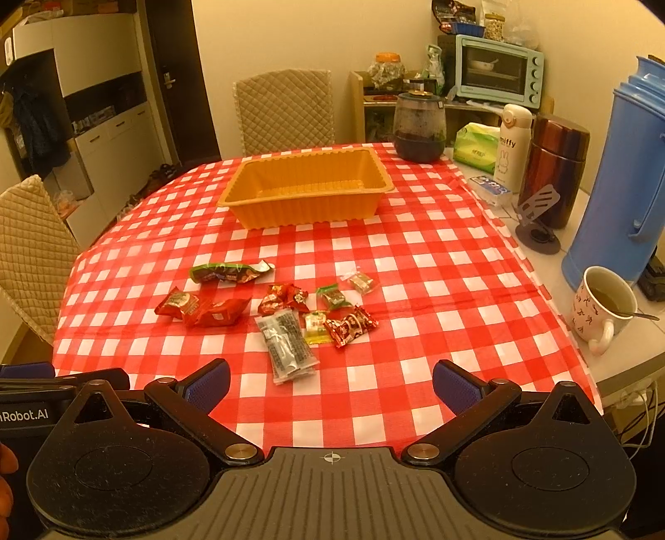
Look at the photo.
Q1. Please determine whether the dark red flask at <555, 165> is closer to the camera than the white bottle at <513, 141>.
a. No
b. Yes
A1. b

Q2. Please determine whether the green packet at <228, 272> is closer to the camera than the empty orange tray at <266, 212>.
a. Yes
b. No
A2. a

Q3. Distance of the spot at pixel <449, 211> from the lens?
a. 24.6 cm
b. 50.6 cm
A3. b

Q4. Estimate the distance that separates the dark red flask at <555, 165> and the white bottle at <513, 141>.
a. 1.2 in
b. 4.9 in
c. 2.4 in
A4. b

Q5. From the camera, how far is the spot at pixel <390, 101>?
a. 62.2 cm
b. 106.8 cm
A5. b

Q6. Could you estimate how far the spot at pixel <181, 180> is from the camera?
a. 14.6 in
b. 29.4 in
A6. b

